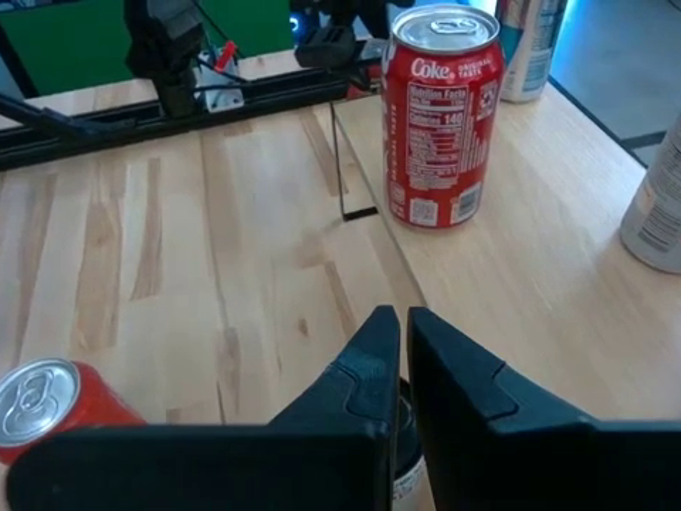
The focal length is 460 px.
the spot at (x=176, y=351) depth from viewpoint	43.5 centimetres
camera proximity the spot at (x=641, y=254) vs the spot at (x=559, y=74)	the spot at (x=641, y=254)
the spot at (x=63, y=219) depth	57.1 centimetres
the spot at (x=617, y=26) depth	252.3 centimetres
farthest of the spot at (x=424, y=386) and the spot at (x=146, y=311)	the spot at (x=146, y=311)
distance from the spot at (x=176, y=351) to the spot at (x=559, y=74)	241.3 centimetres
